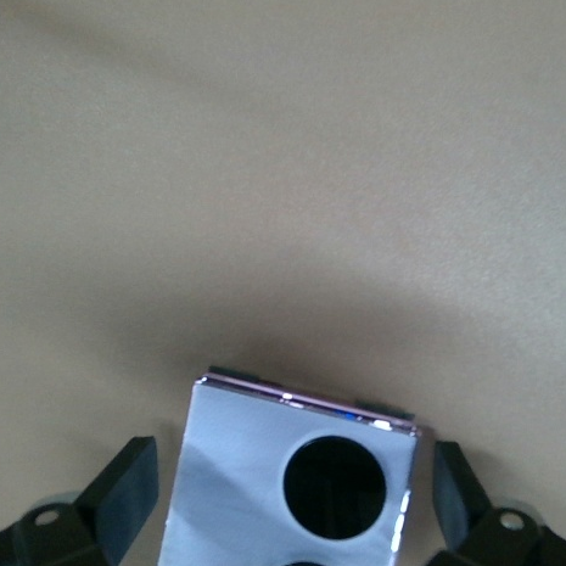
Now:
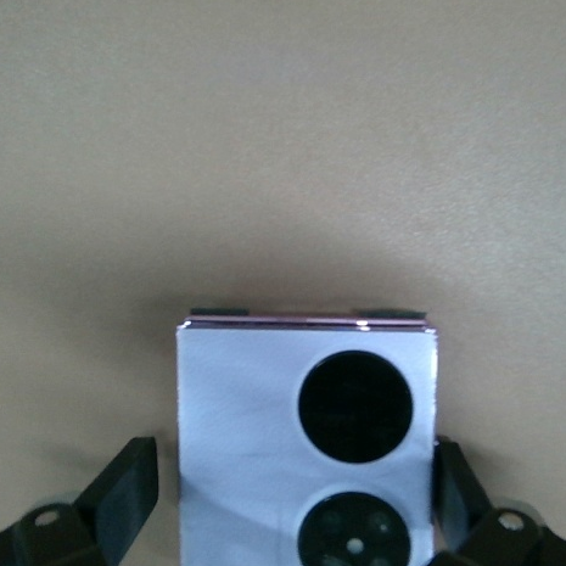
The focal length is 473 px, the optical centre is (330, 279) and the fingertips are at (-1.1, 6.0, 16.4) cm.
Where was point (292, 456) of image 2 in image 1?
[270, 518]
